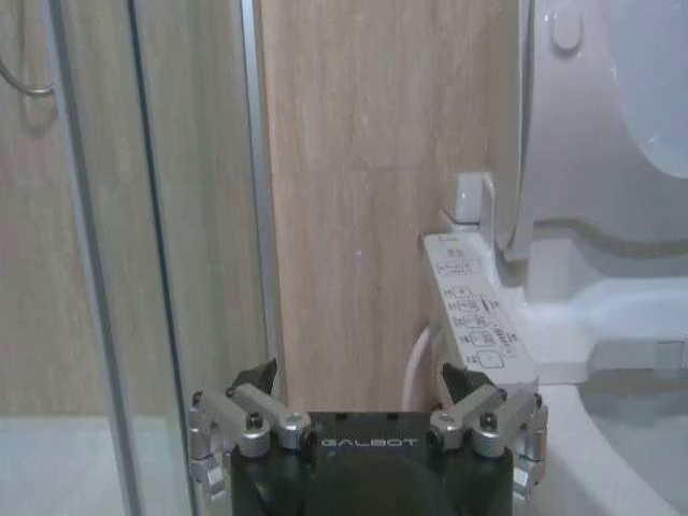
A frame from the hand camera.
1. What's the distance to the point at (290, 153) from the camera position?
Maybe 759 mm.
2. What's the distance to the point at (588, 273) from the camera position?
Maybe 452 mm.
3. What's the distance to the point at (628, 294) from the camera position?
Maybe 449 mm.
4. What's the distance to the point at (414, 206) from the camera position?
Maybe 767 mm.
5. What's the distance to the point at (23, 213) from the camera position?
Maybe 817 mm.
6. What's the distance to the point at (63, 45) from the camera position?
Maybe 306 mm.
